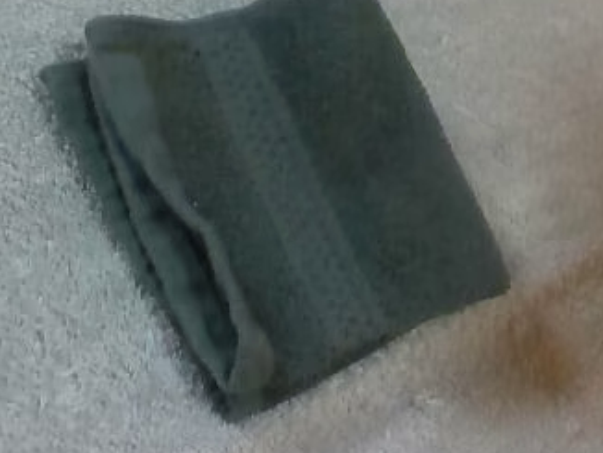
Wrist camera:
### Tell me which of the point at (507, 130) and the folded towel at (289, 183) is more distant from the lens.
The point at (507, 130).

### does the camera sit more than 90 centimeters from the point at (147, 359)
No.

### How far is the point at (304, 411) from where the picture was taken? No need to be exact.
About 42 centimeters.

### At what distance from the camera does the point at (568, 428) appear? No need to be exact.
About 49 centimeters.

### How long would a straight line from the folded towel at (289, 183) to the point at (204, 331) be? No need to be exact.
About 8 centimeters.

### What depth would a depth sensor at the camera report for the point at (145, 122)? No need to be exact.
About 44 centimeters.

